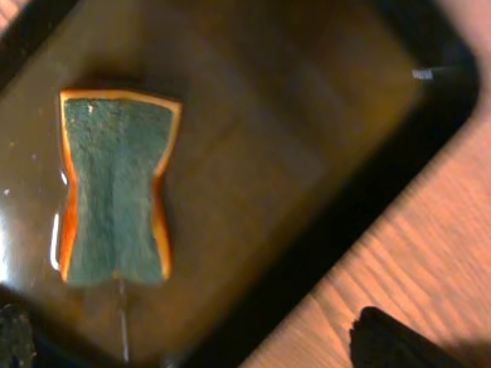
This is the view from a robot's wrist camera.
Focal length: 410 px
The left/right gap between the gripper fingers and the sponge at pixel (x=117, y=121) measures 3.2 cm to the left.
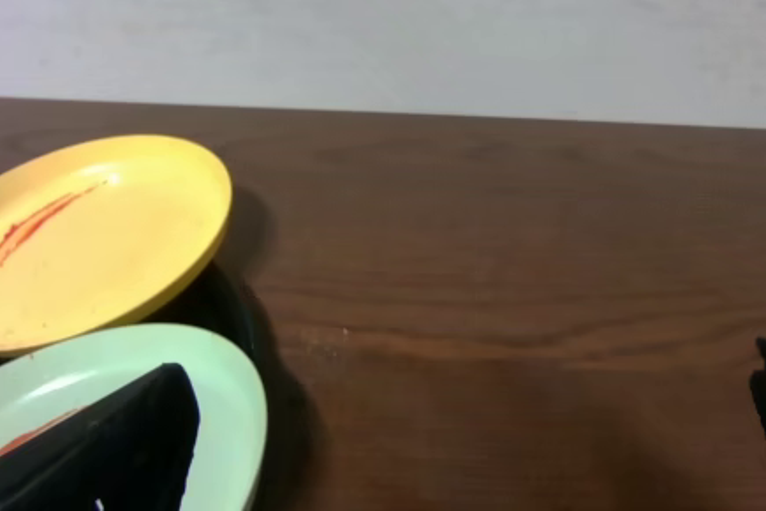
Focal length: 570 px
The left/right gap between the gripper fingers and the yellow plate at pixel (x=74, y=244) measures 24.6 cm to the left.
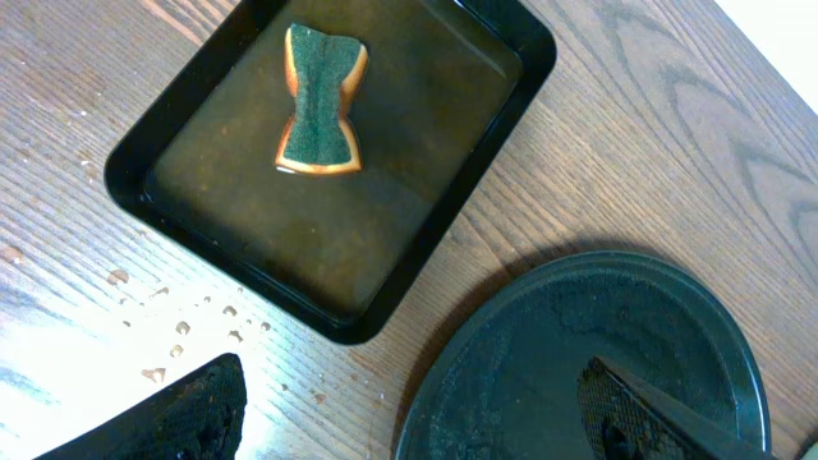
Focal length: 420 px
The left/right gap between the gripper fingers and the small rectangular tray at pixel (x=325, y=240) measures 6.2 cm to the left.
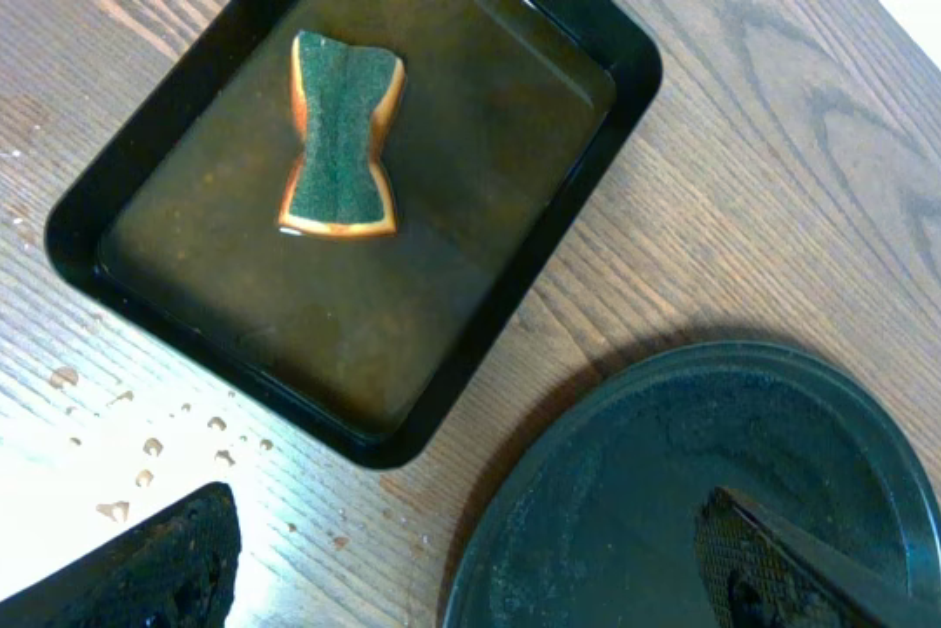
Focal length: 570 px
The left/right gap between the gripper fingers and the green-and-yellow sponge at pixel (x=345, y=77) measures 5.9 cm to the left.
